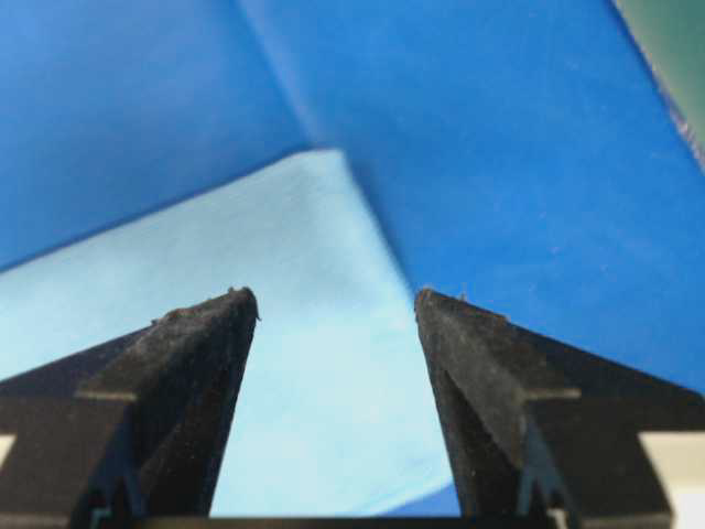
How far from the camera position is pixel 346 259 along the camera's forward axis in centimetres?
29.3

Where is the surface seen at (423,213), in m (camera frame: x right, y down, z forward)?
(0.032, -0.026, 0.302)

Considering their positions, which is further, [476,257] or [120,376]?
[476,257]

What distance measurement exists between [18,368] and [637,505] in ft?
0.819

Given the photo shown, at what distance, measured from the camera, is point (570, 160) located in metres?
0.313

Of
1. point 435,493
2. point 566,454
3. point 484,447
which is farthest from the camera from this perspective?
point 435,493

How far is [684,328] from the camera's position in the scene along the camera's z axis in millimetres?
299

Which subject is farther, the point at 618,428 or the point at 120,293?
the point at 120,293

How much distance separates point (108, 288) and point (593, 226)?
0.203 metres

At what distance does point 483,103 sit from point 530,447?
25.2 cm

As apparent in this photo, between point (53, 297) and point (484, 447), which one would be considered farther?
point (53, 297)

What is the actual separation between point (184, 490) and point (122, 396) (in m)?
0.034

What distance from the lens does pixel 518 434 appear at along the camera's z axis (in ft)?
0.297

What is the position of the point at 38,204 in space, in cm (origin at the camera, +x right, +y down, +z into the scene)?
(-12.5, -2.8, 28.8)

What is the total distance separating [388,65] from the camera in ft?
1.037

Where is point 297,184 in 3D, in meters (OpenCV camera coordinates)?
(-0.021, -0.038, 0.299)

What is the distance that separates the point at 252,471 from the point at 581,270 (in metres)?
0.157

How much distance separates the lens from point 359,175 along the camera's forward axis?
0.995 feet

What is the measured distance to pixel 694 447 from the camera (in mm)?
78

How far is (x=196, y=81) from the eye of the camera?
12.07 inches

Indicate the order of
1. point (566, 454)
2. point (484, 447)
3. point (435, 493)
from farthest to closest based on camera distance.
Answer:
1. point (435, 493)
2. point (484, 447)
3. point (566, 454)

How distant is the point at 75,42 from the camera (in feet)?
1.003

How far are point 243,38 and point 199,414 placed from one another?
0.742ft
